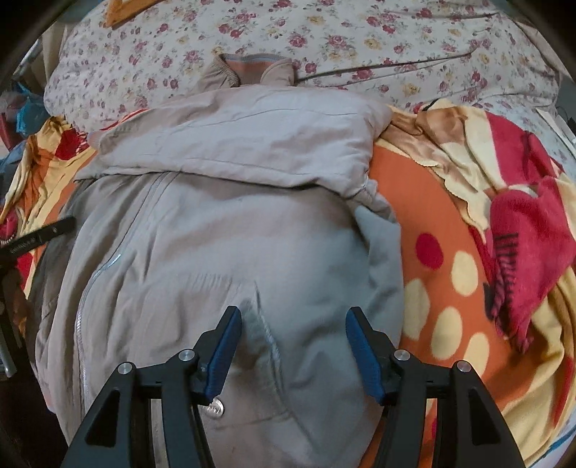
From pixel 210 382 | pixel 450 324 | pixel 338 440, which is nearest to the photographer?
pixel 210 382

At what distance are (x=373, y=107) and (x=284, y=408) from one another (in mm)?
300

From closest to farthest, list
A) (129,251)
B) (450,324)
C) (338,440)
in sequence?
1. (338,440)
2. (450,324)
3. (129,251)

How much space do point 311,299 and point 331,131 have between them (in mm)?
131

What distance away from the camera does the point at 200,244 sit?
0.149 metres

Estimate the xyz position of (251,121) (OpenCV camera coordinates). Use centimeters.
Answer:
(-3.7, -12.7, 18.3)

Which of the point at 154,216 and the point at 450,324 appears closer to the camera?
the point at 450,324

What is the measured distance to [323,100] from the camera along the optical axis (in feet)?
0.636

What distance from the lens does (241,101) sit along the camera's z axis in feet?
0.735

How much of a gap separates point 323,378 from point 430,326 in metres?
0.081

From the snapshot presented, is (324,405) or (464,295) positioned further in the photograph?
(464,295)

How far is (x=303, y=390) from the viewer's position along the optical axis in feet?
0.341

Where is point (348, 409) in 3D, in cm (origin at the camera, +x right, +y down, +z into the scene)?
(3.1, 8.3, 9.5)

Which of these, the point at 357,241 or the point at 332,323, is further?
the point at 357,241

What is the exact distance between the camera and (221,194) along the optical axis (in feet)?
0.562

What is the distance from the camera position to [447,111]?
0.727ft

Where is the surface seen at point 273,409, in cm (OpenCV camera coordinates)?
(-0.9, 8.4, 10.0)

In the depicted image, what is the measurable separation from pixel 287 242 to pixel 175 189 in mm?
118

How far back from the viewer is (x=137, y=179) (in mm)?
194

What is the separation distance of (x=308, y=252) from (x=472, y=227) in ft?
0.554

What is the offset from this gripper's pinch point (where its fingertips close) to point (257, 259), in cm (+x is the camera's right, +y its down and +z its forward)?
(-2.2, -3.3, 1.4)

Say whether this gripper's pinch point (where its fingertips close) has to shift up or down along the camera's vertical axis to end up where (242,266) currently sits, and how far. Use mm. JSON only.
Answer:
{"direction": "up", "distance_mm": 29}

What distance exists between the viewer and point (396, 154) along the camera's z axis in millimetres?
210

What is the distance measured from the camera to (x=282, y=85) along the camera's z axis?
0.247m

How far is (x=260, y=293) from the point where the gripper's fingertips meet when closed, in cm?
2.3

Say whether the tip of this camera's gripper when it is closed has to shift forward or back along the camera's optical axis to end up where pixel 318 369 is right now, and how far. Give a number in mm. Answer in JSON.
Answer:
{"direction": "back", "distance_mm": 20}
